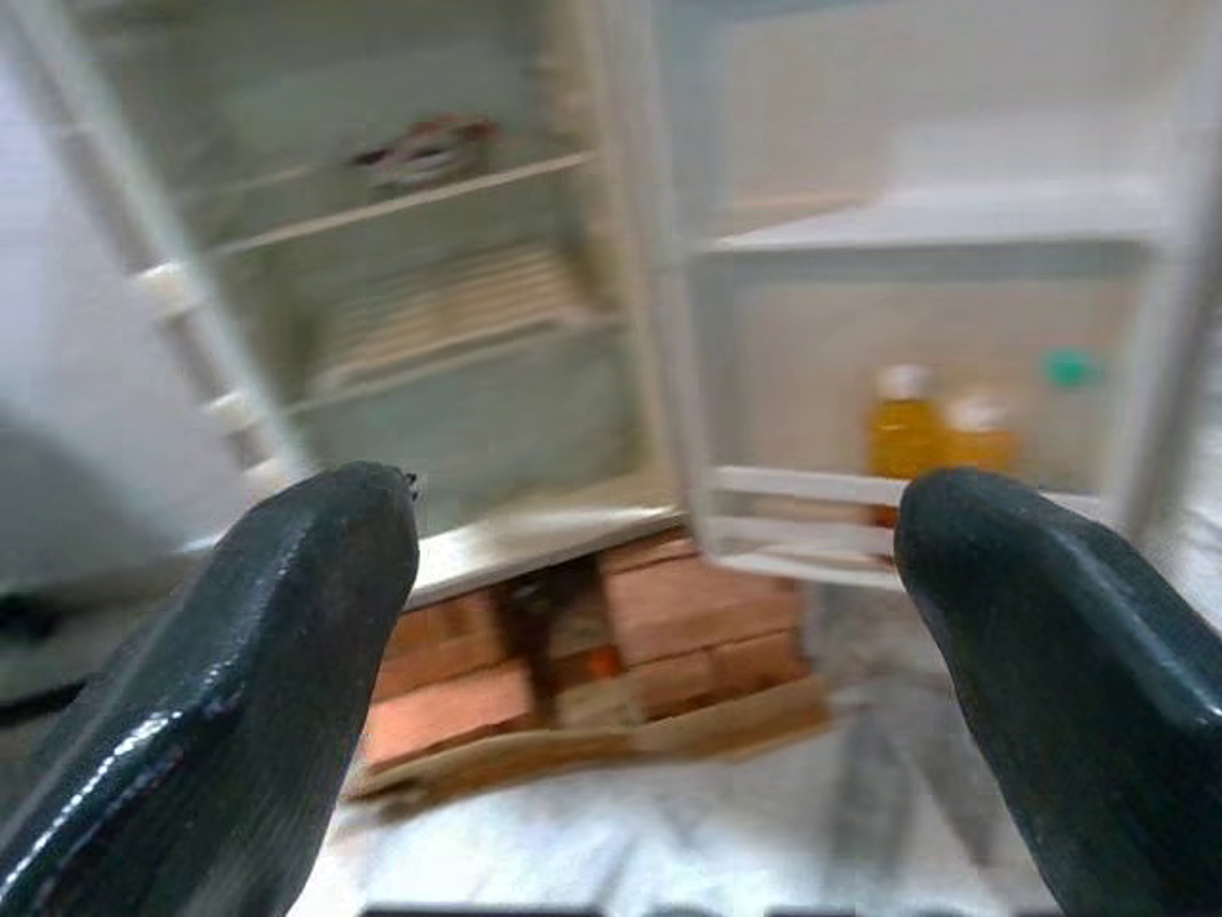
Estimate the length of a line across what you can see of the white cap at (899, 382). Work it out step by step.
Actual size ≈ 4.0 cm
Endpoints: (877, 382), (928, 382)
Size in the image = 928 − 877 = 51 px
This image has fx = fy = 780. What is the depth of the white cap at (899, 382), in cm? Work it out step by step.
Depth = focal length × actual size ÷ size in the image = 780 × 4.0 ÷ 51 = 61.2 cm
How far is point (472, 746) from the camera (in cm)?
90.4
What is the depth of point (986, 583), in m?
0.082
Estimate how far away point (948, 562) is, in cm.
9.0
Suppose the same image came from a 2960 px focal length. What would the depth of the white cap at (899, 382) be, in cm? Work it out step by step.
Depth = focal length × actual size ÷ size in the image = 2960 × 4.0 ÷ 51 = 232.2 cm
